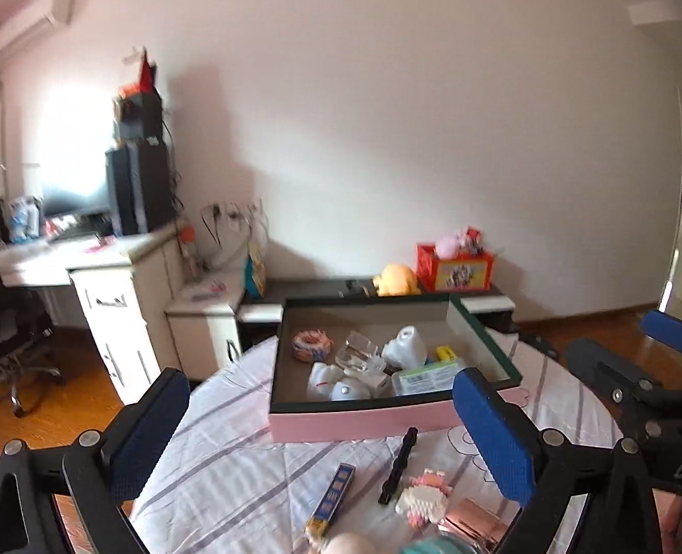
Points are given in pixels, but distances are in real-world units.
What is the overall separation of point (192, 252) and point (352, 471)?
1.317 meters

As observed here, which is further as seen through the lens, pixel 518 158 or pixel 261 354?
pixel 518 158

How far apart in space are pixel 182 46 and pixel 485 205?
1.703 m

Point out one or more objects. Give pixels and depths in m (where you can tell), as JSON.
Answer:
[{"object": "pink-white brick toy", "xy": [424, 499], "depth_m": 0.214}, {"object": "black clip", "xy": [398, 463], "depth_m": 0.264}, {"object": "clear plastic case", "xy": [427, 380]}, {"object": "clear bottle", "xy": [362, 354]}, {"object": "blue flat box", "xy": [331, 499], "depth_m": 0.223}, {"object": "white desk", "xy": [109, 300], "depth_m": 0.920}]

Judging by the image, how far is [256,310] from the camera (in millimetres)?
1225

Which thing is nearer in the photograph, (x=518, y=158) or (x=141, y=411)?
(x=141, y=411)

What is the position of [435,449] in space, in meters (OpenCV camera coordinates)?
(0.103, 0.182, 0.291)

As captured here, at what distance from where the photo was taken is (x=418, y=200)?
4.787 feet

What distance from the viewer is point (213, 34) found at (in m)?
1.084

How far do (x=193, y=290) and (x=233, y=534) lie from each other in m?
1.217

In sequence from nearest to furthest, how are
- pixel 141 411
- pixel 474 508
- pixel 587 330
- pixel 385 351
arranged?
pixel 141 411, pixel 474 508, pixel 385 351, pixel 587 330

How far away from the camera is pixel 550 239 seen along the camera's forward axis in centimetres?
159.6

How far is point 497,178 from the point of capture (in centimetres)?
145.0

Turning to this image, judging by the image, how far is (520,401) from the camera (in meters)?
0.343

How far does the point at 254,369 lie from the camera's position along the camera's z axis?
0.412 meters

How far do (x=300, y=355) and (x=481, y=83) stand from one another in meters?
1.577

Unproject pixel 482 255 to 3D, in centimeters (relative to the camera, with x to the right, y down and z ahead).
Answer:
(67.9, -10.2, 141.7)

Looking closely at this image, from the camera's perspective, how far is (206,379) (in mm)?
1274
